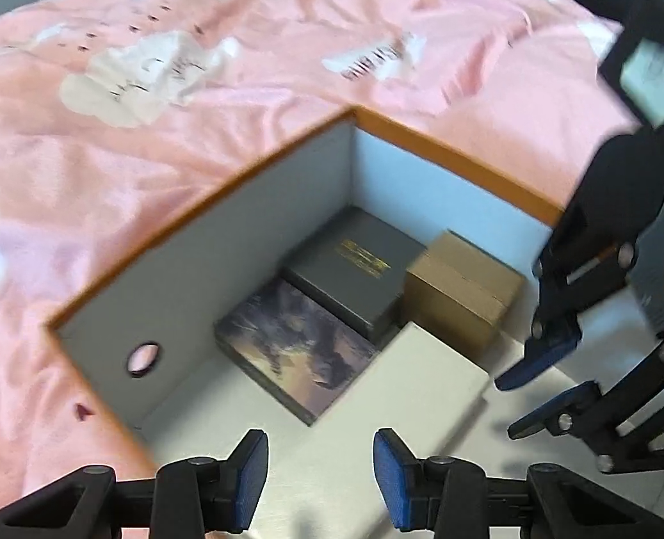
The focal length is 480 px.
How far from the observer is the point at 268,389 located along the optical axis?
25.3 cm

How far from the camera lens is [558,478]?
8.2 cm

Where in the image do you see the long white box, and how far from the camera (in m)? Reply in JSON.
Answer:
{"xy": [401, 412], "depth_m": 0.214}

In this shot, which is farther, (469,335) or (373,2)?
(373,2)

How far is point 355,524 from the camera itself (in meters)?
0.185

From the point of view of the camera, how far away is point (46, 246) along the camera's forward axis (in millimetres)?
293

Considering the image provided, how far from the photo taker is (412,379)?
22.5 centimetres

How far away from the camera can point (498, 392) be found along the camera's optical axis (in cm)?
24.8

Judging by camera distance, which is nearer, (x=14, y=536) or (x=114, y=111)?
(x=14, y=536)

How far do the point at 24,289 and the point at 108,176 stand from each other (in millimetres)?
105

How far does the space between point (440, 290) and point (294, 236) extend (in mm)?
92

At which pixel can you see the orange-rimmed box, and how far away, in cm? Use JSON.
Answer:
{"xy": [450, 156], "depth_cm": 23.7}

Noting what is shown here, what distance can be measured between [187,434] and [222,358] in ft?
0.168

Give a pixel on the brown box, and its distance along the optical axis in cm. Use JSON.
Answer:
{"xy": [462, 297], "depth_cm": 23.6}

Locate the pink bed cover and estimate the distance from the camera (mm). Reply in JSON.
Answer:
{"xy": [75, 111], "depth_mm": 371}

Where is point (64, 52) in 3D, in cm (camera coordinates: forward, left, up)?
(42.3, 28.8, 25.0)

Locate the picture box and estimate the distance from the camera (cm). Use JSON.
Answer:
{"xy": [296, 348], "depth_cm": 25.6}

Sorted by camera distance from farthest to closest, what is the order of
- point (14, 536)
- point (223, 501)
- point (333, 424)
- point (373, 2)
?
point (373, 2), point (333, 424), point (223, 501), point (14, 536)

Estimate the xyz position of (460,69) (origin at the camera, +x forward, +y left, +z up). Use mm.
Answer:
(410, -120, 191)

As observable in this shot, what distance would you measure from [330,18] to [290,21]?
0.047m

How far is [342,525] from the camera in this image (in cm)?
18.4

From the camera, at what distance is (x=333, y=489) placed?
0.637 ft

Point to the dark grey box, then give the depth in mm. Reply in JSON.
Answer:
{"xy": [356, 271], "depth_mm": 275}
